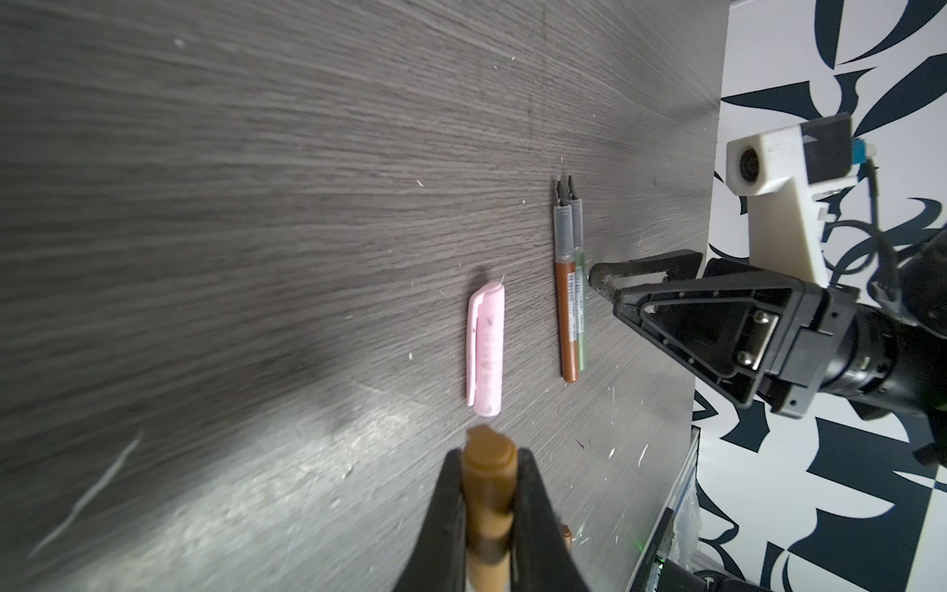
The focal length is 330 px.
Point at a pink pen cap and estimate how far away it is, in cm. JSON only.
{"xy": [484, 353], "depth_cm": 15.0}
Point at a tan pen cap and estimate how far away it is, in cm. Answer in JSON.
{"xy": [490, 492], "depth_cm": 6.9}
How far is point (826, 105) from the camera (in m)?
0.484
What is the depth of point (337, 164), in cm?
10.4
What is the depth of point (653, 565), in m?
0.442
